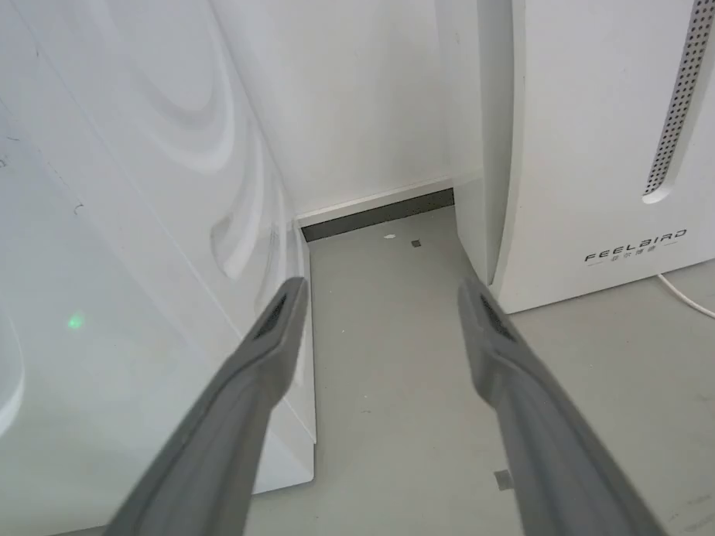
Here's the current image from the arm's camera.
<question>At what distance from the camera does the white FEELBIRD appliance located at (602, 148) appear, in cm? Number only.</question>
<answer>38.1</answer>
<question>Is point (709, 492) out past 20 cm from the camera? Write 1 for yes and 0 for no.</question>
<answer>1</answer>
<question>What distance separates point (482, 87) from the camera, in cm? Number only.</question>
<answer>38.2</answer>
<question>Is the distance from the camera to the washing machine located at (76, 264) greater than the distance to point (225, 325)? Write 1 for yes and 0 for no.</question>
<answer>0</answer>
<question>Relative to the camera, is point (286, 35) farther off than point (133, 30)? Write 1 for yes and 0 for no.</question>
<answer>1</answer>
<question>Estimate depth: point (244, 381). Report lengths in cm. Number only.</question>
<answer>7.7</answer>
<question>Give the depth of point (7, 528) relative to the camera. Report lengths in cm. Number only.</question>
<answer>45.1</answer>
